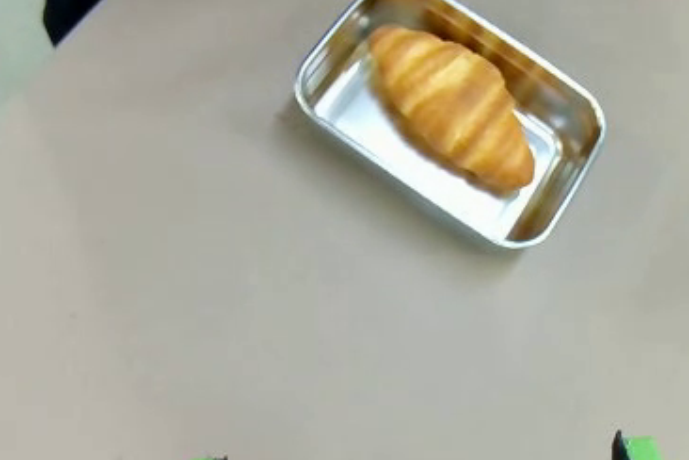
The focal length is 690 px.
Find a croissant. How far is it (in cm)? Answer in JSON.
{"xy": [448, 95], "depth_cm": 43.6}
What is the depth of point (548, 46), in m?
0.507
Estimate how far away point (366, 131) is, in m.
0.462
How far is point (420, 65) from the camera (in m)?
0.441
